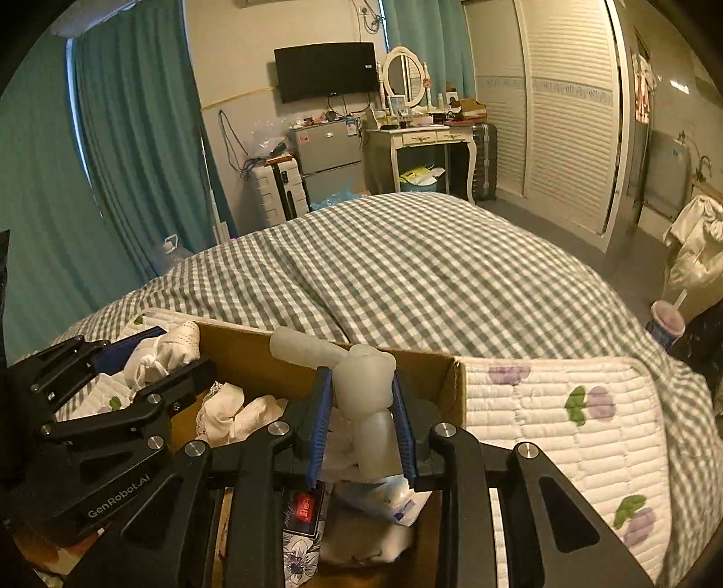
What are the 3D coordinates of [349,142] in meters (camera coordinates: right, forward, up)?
(-0.068, 1.539, 1.006)

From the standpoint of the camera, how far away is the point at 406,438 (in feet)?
0.249

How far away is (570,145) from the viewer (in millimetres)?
1308

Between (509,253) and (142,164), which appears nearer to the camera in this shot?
(509,253)

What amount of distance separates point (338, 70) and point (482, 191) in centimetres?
150.1

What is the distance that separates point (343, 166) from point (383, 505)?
1784 millimetres

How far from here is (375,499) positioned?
111 mm

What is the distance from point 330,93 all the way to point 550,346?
2024 millimetres

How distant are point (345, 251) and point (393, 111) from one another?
6.047 ft

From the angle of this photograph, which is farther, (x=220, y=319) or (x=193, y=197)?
(x=193, y=197)

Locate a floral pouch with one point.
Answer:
[301, 552]

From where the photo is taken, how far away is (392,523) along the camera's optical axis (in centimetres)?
13.1

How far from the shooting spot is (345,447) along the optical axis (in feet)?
0.366

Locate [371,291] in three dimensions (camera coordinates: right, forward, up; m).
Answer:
(0.013, 0.357, 0.016)

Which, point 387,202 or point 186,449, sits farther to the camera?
point 387,202

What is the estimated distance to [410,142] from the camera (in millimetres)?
1608

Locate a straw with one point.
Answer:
[680,298]

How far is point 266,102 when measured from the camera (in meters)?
1.449

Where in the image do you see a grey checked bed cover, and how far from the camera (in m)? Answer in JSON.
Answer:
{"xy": [407, 272], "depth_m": 0.370}

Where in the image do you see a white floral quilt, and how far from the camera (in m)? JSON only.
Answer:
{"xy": [565, 430], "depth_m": 0.187}

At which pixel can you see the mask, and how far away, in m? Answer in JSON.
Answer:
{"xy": [158, 353], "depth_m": 0.133}

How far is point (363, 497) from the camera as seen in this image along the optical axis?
118 millimetres
